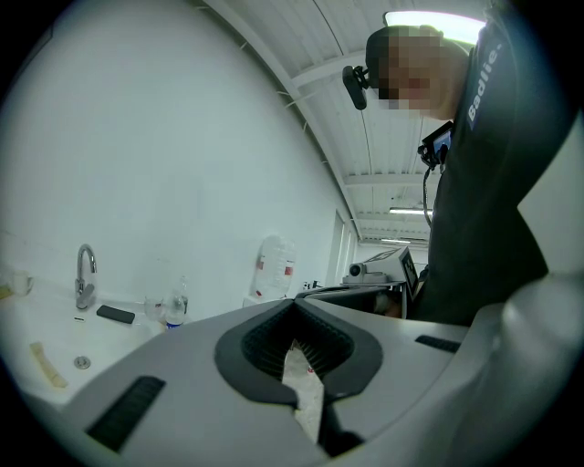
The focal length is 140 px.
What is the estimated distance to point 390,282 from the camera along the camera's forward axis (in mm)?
172

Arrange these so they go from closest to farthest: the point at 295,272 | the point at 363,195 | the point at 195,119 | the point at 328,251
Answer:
the point at 195,119, the point at 295,272, the point at 328,251, the point at 363,195

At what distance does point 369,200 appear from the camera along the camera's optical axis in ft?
9.30

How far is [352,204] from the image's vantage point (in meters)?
3.08

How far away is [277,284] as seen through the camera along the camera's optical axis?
0.91 meters

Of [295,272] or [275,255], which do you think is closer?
[275,255]

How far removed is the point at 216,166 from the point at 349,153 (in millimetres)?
1901

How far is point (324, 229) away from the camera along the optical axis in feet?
6.87

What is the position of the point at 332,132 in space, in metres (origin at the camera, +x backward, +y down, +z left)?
(-1.544, -1.327, -0.536)

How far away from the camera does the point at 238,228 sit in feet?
2.79

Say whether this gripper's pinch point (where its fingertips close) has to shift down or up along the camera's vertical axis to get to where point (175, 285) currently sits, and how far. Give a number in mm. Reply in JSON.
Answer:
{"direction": "down", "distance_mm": 203}

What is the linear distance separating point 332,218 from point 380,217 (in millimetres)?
1822

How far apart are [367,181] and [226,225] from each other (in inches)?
90.95

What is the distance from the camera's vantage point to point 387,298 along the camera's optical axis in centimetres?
14.6

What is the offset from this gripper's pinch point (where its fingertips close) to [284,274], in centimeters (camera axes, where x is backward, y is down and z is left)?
(-79.9, 22.5, 6.0)

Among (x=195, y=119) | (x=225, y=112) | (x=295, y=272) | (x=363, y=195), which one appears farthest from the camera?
(x=363, y=195)

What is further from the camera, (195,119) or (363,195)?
(363,195)

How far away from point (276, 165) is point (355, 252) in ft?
13.99

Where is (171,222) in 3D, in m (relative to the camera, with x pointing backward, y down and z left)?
(-0.522, -0.051, 0.564)

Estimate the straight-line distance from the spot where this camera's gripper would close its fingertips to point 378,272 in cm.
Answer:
15.0

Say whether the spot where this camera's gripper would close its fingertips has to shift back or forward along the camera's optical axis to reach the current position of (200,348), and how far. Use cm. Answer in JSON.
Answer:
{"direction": "back", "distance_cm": 6.8}

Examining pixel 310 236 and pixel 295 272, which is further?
pixel 310 236

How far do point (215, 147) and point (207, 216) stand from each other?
410 millimetres

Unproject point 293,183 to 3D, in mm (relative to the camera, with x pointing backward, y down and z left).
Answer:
(-1331, -494, -15)

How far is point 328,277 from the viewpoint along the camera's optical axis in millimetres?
2791

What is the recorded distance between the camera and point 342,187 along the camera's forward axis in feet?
7.82

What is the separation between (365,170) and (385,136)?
0.73 m
